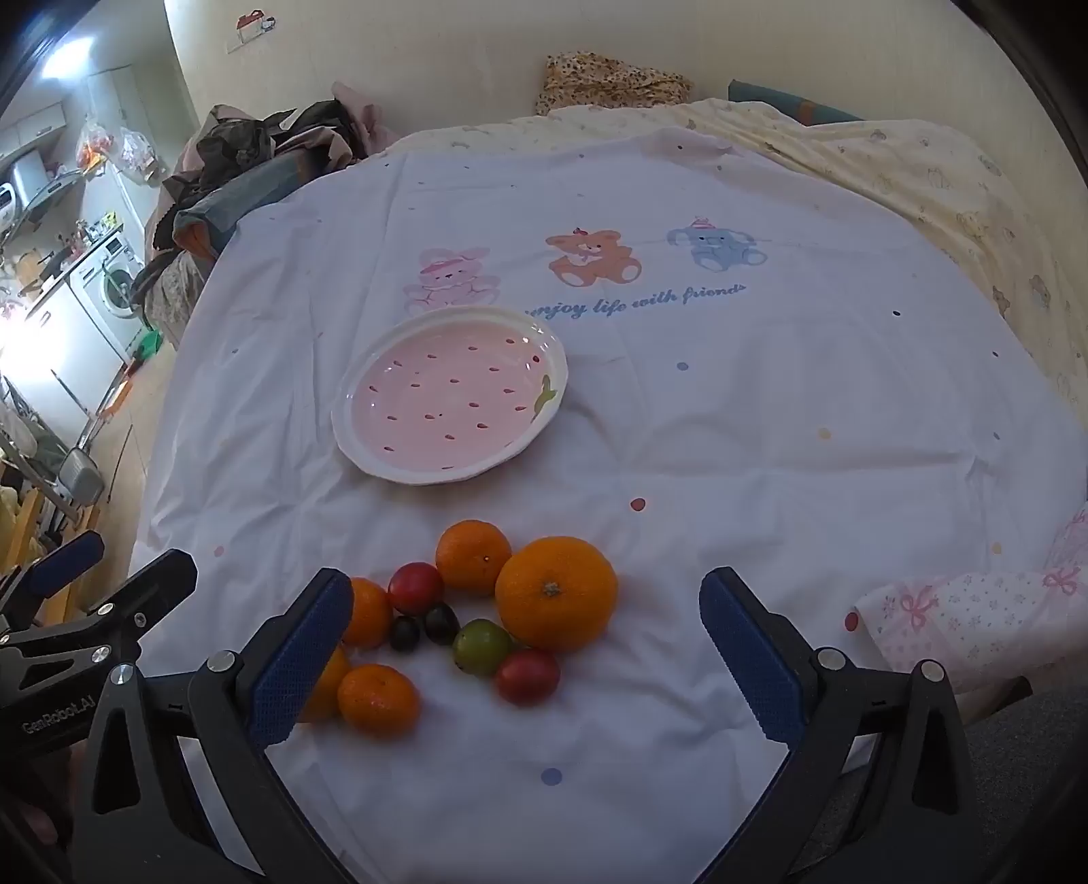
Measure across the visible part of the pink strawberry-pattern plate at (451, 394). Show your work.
Real span ≈ 19.8 cm
Edges: (335, 437), (564, 351)
Span in pixels = √((564 − 335)² + (437 − 351)²) = 245 px
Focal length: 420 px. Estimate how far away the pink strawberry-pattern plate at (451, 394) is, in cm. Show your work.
Distance = focal length × real span / span in pixels = 420 × 19.8 / 245 = 33.9 cm
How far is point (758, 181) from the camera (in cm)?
54.5
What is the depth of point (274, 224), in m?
0.511
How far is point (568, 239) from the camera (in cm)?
47.7
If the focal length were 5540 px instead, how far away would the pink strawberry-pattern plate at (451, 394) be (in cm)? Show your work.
Distance = focal length × real span / span in pixels = 5540 × 19.8 / 245 = 447.7 cm
